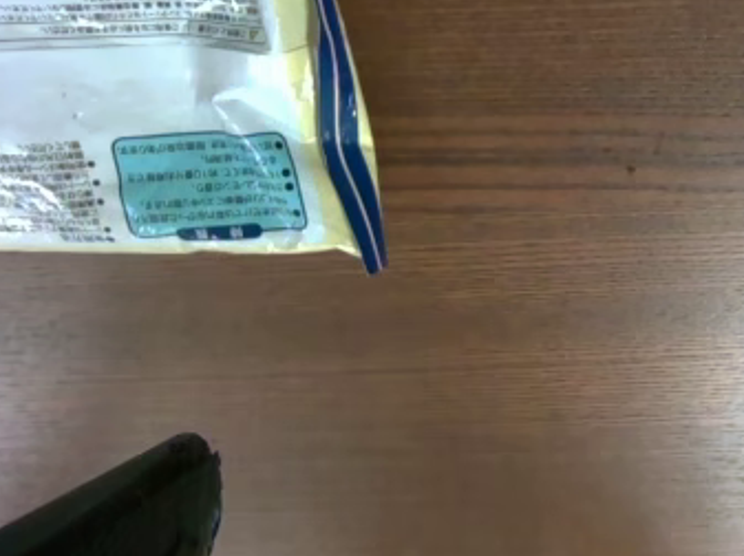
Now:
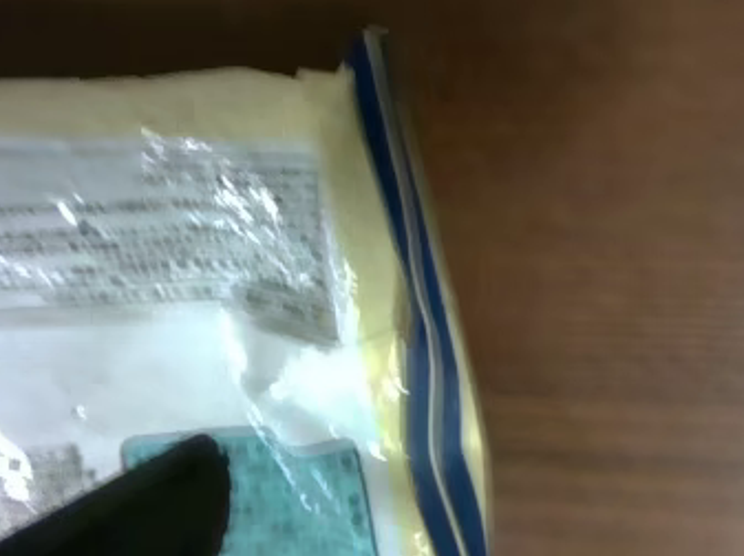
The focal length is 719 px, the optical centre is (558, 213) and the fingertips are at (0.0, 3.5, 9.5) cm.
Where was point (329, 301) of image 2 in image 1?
[261, 22]
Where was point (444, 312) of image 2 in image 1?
[340, 32]
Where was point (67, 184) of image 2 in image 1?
out of view
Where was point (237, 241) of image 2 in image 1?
out of view
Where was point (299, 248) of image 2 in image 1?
out of view
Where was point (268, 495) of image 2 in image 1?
[222, 177]
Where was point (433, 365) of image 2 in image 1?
[335, 68]
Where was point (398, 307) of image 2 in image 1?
[310, 27]
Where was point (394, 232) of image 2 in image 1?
out of view
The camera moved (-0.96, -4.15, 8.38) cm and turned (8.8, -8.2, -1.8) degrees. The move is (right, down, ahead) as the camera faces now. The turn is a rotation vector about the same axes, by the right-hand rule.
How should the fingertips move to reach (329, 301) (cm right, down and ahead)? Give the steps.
In image 1: (261, 22)
Lens distortion: small
Without the rotation = (261, 22) rotated by (-8.8, 8.2, 1.8) degrees = (386, 136)
Disparity in y = 136 - 301 = -165 px
Pixels from centre = 136 - 213 = -77 px
Depth = (focal length * move down - pixels from centre * move ahead) / disparity = (719 * (-4.15) - (-77) * 8.38) / (-165) = (-2983.85 - (-645.26)) / (-165) = -2338.59 / (-165) = 14.2 cm
Right of the camera = (x - centre x) * depth / focal length = (329 - 558) * 14.2 / 719 = -4.5 cm
Down from the camera = (y - centre y) * depth / focal length = (301 - 213) * 14.2 / 719 = 1.7 cm
Offset = (right, down, depth) - fingertips = (-4.5, 1.7, 14.2) - (0.0, 3.5, 9.5) = (-4.5, -1.8, 4.7) cm
Between the fingers? no
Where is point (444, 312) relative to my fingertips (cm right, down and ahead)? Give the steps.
In image 1: (340, 32)
Lens distortion: small
Without the rotation = (340, 32) rotated by (-8.8, 8.2, 1.8) degrees = (456, 145)
Disparity in y = 145 - 312 = -167 px
Pixels from centre = 145 - 213 = -68 px
Depth = (focal length * move down - pixels from centre * move ahead) / disparity = (719 * (-4.15) - (-68) * 8.38) / (-167) = (-2983.85 - (-569.84)) / (-167) = -2414.01 / (-167) = 14.5 cm
Right of the camera = (x - centre x) * depth / focal length = (444 - 558) * 14.5 / 719 = -2.3 cm
Down from the camera = (y - centre y) * depth / focal length = (312 - 213) * 14.5 / 719 = 2.0 cm
Offset = (right, down, depth) - fingertips = (-2.3, 2.0, 14.5) - (0.0, 3.5, 9.5) = (-2.3, -1.5, 5.0) cm
Between the fingers? no
